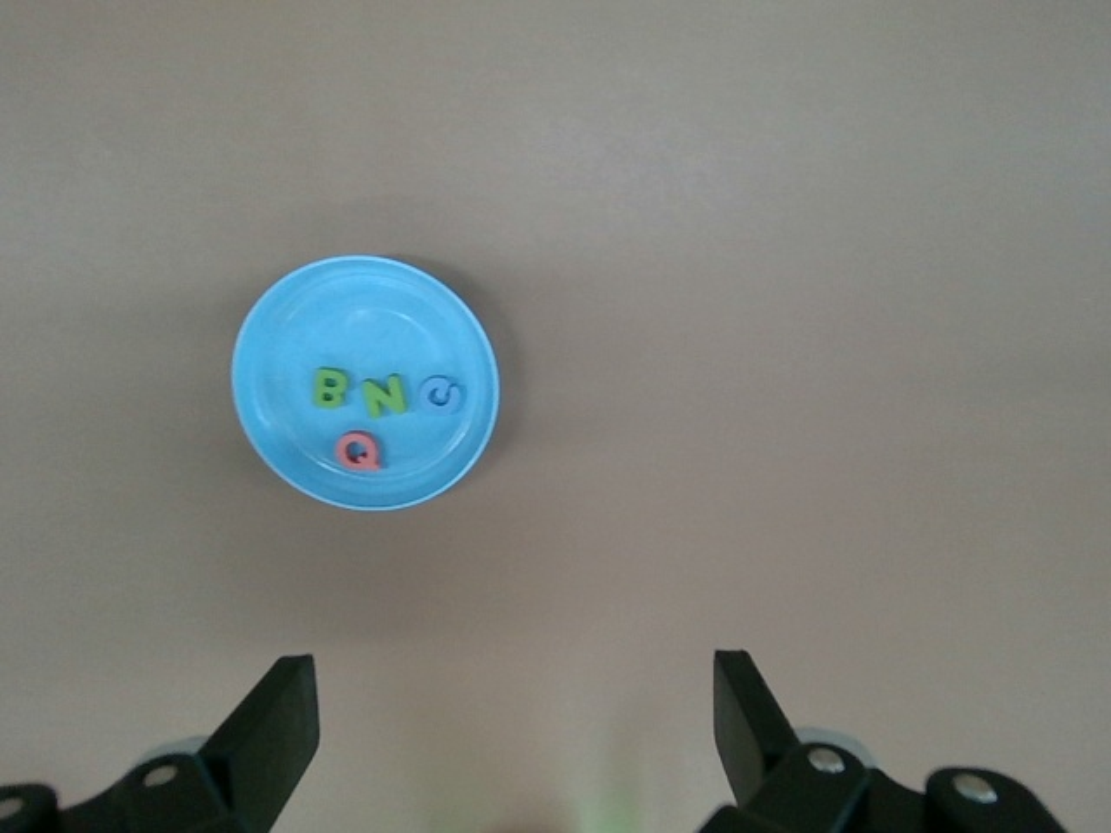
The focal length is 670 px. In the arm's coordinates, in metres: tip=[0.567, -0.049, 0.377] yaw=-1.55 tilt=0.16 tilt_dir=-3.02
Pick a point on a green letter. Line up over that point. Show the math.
Green letter: pixel (375, 398)
Where the gripper would land: (532, 361)
Error right in the picture ≈ -0.122 m
Error up in the picture ≈ -0.024 m
Picture right, in the arm's axes = (cos(yaw), sin(yaw)) = (cos(-1.55), sin(-1.55)) = (0.021, -1.000)
Picture up, in the arm's axes = (-sin(yaw), cos(yaw)) = (1.000, 0.021)
Move = error right * picture right + error up * picture up = -0.122 * (0.021, -1.000) + (-0.024) * (1.000, 0.021) = (-0.027, 0.121) m
Goal = tip + move = (0.567, -0.049) + (-0.027, 0.121) = (0.540, 0.072) m
Distance to move = sqrt((-0.027)^2 + 0.121^2) = 0.124 m
Lined up to begin with (within 0.02 m)? 0.124 >= 0.02, so no
